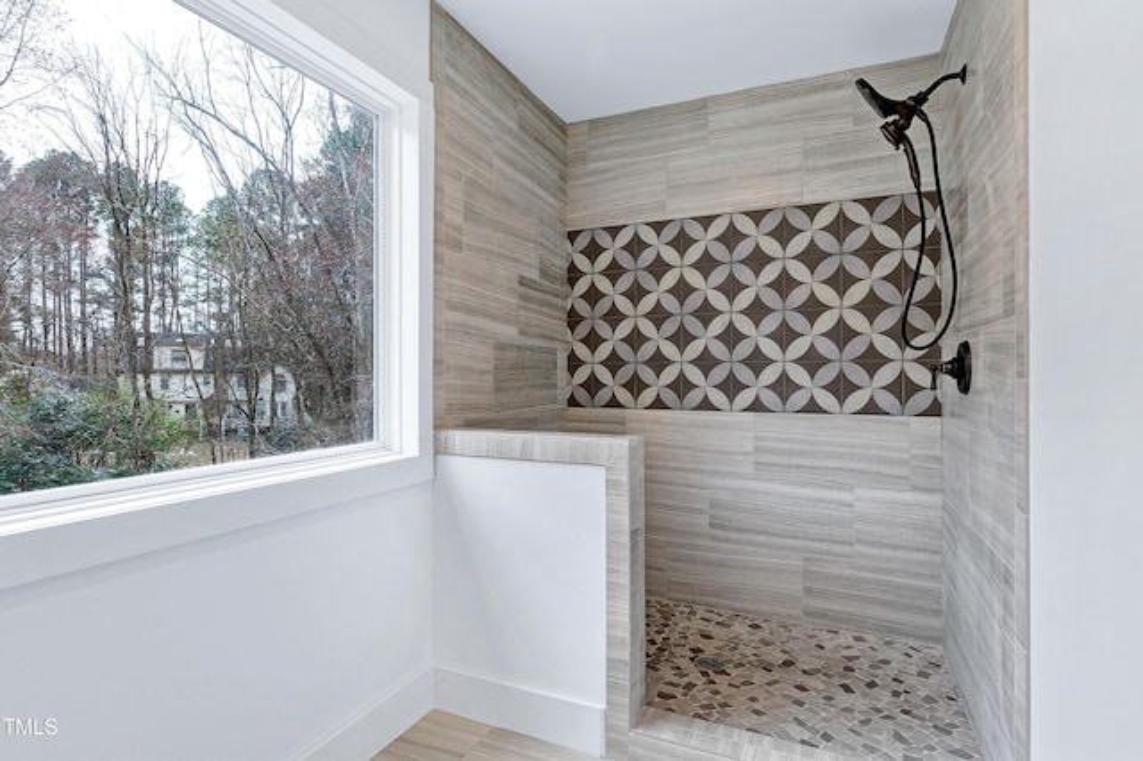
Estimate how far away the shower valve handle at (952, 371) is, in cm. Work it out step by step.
Endpoints: (966, 340), (966, 394)
Actual span ≈ 17.7 cm
Span in the image = 394 − 340 = 54 px
Focal length ≈ 590 px
Depth = focal length × actual span / span in the image = 590 × 17.7 / 54 = 193.4 cm
